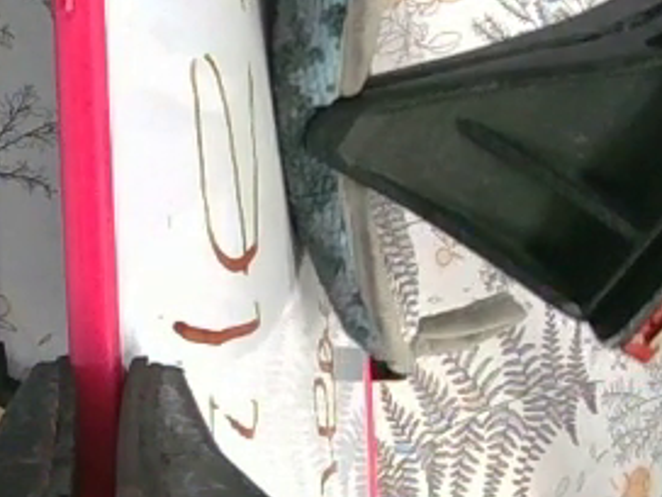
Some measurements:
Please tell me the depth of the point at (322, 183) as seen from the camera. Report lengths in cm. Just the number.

25.6

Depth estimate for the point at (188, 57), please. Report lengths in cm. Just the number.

18.1

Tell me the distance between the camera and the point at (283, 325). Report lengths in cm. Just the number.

24.5

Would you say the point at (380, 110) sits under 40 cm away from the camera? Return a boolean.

True

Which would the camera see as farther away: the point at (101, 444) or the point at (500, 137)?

point at (500, 137)

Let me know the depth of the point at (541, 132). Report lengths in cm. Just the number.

25.1

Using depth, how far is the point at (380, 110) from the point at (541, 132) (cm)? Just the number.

3.7

